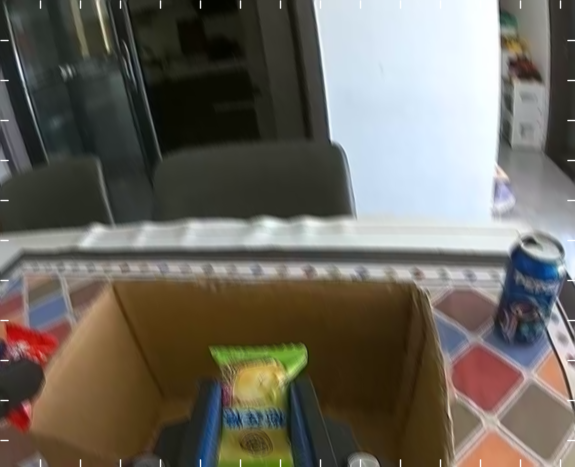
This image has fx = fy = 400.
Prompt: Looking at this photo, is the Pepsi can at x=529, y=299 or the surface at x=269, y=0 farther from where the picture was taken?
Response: the surface at x=269, y=0

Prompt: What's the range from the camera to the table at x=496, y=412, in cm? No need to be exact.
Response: ~31 cm

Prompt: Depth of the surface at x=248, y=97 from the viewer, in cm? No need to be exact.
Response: ~319 cm

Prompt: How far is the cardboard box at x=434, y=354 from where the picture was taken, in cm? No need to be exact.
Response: ~20 cm

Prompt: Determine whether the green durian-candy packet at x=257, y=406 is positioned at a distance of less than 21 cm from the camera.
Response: yes

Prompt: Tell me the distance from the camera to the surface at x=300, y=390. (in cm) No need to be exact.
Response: ~11 cm

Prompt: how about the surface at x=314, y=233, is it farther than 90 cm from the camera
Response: no

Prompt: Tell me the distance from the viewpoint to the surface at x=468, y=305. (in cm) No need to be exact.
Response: ~44 cm

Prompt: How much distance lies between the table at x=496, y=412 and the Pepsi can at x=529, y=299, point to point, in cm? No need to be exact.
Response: ~11 cm

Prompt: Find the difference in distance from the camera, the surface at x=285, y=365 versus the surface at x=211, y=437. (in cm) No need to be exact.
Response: ~3 cm

